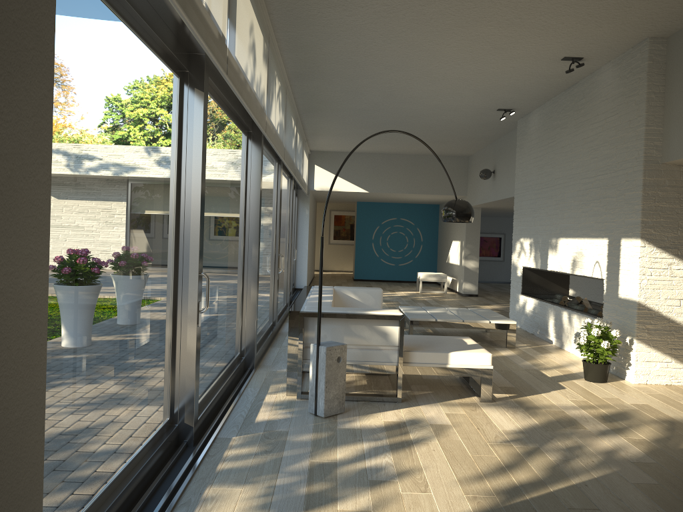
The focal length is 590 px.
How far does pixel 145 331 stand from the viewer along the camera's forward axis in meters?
2.84

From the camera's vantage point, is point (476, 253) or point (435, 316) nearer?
point (435, 316)

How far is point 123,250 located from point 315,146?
9885mm

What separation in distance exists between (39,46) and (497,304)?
1100cm

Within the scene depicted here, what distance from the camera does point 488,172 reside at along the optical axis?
34.9 ft

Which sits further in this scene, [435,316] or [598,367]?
[435,316]

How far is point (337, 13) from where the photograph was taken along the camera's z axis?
4.87 meters

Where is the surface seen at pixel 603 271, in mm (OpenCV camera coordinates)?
(2599, 225, 5873)

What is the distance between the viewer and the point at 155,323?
9.84ft

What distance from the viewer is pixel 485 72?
6423 mm

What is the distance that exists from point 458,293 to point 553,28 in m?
8.87

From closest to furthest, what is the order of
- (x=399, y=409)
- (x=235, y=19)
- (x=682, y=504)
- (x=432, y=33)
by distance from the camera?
(x=682, y=504)
(x=235, y=19)
(x=399, y=409)
(x=432, y=33)

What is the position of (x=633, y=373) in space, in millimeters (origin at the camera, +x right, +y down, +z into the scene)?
(2582, 1103, 5232)

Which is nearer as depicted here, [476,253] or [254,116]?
[254,116]

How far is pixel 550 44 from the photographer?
5.45 m

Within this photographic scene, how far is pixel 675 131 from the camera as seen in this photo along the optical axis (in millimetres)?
4983

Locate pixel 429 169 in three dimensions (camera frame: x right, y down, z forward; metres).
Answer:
(1.91, -1.73, 12.88)

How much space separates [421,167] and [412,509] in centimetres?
1074

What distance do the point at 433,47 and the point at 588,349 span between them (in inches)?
124

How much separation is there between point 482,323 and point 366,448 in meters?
3.70

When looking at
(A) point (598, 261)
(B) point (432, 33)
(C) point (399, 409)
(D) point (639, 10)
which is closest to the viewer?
(C) point (399, 409)

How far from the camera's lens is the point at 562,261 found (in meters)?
6.95

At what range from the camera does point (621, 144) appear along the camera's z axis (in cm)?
560
